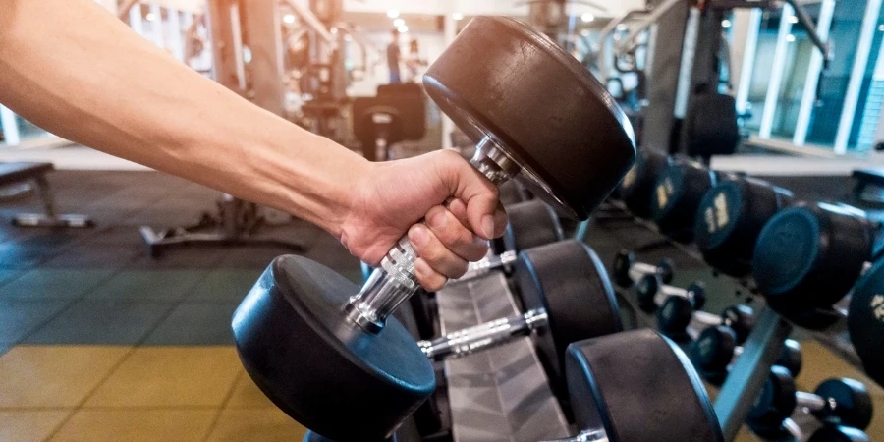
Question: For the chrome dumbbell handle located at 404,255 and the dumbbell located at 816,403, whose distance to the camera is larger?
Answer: dumbbell

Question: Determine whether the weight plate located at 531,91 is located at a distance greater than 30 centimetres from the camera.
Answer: Yes

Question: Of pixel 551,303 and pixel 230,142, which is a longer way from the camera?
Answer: pixel 551,303

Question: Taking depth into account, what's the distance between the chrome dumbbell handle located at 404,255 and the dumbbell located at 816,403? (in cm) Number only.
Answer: 80.8

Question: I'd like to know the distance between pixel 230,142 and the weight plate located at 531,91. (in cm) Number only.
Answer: 25.5

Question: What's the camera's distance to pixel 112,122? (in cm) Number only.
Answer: 47.5

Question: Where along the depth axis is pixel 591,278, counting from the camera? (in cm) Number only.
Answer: 76.1

